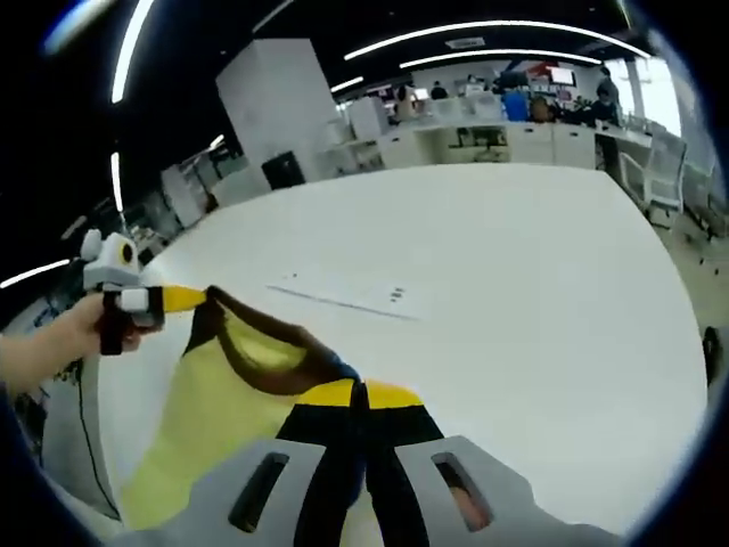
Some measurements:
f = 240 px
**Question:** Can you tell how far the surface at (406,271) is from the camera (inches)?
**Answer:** 13.3 inches

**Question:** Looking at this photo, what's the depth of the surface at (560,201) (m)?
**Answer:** 0.350 meters

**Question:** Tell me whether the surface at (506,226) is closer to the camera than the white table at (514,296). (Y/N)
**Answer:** N

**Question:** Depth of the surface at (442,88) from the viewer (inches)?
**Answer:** 182.1 inches

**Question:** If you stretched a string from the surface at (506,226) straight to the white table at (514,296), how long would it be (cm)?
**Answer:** 16.4 centimeters

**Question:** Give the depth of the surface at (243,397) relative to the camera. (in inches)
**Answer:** 9.1 inches

